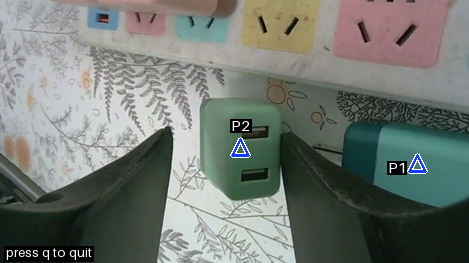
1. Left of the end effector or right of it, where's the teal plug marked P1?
right
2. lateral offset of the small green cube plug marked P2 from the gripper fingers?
0.6 cm right
